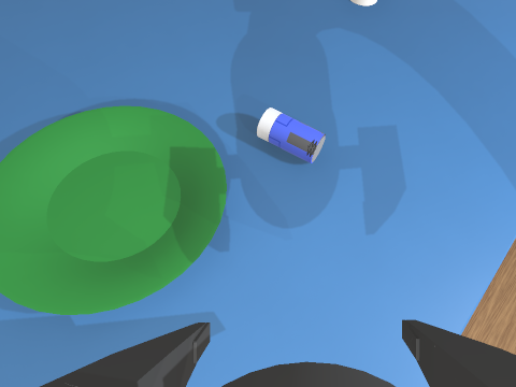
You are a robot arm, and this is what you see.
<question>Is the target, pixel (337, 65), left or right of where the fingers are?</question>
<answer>right</answer>
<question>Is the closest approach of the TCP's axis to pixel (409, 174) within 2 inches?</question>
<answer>no</answer>
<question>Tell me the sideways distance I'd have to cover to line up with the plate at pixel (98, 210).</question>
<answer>left 5.6 inches</answer>
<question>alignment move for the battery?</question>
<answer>left 0.4 inches, up 4.3 inches</answer>
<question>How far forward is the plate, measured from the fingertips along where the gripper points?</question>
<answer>roughly 2.8 inches</answer>
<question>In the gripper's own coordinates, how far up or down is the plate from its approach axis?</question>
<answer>up 2.1 inches</answer>
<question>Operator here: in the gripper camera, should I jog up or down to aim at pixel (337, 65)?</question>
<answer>up</answer>
